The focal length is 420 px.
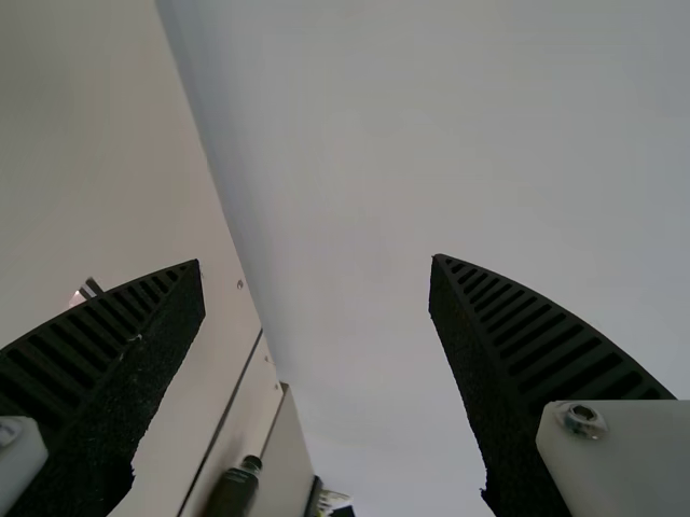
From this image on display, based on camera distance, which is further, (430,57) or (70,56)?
(430,57)

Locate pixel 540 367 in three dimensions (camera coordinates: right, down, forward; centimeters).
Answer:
(3.8, 2.3, 8.2)

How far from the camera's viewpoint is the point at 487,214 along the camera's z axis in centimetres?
50.4

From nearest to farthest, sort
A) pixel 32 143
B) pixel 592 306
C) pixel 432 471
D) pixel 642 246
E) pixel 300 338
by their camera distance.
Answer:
pixel 32 143 < pixel 642 246 < pixel 592 306 < pixel 300 338 < pixel 432 471

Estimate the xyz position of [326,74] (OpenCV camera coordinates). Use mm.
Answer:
(-20, -184, 437)

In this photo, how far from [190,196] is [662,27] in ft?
1.528

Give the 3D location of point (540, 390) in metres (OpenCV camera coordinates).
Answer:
(0.036, 0.026, 0.078)

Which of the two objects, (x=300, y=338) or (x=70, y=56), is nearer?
(x=70, y=56)

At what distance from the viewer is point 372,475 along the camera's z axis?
3.780ft

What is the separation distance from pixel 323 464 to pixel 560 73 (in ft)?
3.820

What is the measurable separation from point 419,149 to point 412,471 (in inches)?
36.27

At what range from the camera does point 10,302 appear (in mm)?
292

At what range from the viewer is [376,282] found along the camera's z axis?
0.652m

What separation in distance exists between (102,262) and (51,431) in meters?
0.343

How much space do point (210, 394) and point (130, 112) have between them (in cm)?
48.2

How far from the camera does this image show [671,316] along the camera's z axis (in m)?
0.526

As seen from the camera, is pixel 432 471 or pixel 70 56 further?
pixel 432 471

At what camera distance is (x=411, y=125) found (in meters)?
0.452

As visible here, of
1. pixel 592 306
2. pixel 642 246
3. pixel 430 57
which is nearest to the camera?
pixel 430 57

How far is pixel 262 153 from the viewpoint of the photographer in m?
0.541

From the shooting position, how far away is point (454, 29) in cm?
37.2

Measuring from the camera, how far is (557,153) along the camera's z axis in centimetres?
42.4

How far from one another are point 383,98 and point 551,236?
10.09 inches
